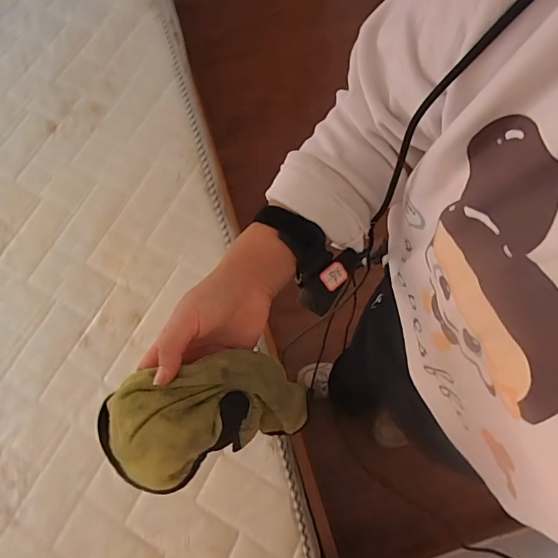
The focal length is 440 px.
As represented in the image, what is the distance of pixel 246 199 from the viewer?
5.243 feet

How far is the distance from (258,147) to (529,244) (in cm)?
154.6

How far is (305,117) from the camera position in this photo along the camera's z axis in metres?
1.873

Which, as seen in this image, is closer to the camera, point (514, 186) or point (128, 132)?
point (514, 186)

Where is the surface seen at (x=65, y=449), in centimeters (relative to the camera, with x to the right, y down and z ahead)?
(-44.5, 35.4, 91.3)

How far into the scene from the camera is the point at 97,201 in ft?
3.669

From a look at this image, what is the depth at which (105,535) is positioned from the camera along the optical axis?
0.865 meters

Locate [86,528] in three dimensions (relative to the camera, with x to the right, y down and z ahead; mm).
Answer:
(-380, 494, 868)

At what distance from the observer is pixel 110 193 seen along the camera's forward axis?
44.49 inches

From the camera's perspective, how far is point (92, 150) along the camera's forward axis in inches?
45.44

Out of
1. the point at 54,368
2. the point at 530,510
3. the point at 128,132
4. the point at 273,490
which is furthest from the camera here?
the point at 128,132

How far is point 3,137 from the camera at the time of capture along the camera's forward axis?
1.176 m

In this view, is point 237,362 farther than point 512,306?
Yes

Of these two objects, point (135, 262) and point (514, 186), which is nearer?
point (514, 186)

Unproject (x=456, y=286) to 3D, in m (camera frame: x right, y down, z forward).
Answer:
(0.119, 0.005, 0.293)

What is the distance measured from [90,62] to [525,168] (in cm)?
132.0

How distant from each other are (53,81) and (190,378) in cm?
121.0

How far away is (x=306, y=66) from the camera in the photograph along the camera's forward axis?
1.840 metres

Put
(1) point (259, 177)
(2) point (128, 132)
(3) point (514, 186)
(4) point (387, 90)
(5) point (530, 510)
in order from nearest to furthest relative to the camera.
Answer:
(3) point (514, 186) → (5) point (530, 510) → (4) point (387, 90) → (2) point (128, 132) → (1) point (259, 177)

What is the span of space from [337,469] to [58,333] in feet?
2.958

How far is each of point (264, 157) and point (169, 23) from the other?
21.29 inches

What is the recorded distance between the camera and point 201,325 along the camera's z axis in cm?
35.7

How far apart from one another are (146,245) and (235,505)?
61.6 centimetres
